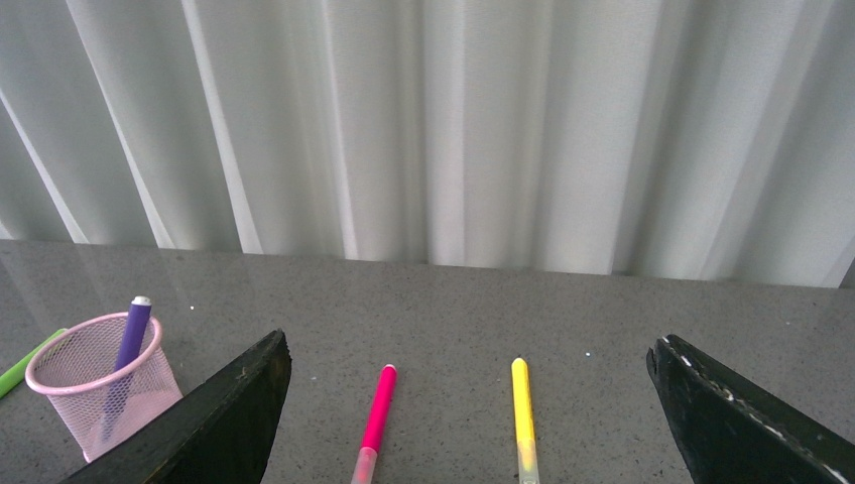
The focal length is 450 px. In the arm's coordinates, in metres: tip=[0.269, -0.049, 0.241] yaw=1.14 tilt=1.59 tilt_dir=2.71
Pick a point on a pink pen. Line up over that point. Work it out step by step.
Pink pen: at (376, 413)
Where the gripper would land: below the image
Error right in the image ≈ -0.073 m
Error up in the image ≈ 0.227 m
Image right, in the arm's axes = (cos(yaw), sin(yaw)) = (cos(1.14), sin(1.14)) = (0.418, 0.909)
Image up, in the arm's axes = (-sin(yaw), cos(yaw)) = (-0.909, 0.418)
Move = error right × image right + error up × image up = -0.073 × (0.418, 0.909) + 0.227 × (-0.909, 0.418) = (-0.237, 0.029) m
Goal = tip + move = (0.269, -0.049) + (-0.237, 0.029) = (0.032, -0.020) m
Distance to move = √((-0.237)² + 0.029²) = 0.239 m
Lined up to begin with (within 0.02 m)? 0.239 ≥ 0.02, so no
